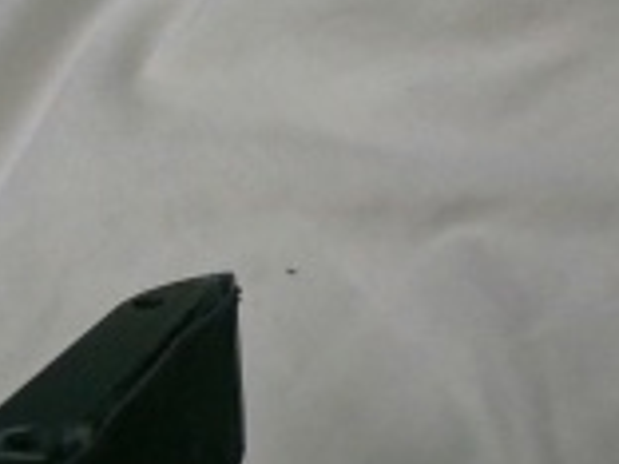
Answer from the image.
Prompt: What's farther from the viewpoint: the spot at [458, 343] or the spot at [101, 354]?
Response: The spot at [458, 343]

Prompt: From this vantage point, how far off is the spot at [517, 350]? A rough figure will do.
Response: Approximately 5 in

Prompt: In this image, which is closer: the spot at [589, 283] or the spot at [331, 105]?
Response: The spot at [589, 283]

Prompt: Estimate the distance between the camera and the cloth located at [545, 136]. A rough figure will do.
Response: Approximately 6 in

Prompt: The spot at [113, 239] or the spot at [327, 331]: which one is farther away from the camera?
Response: The spot at [113, 239]

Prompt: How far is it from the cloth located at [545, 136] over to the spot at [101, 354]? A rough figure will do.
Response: Approximately 4 in

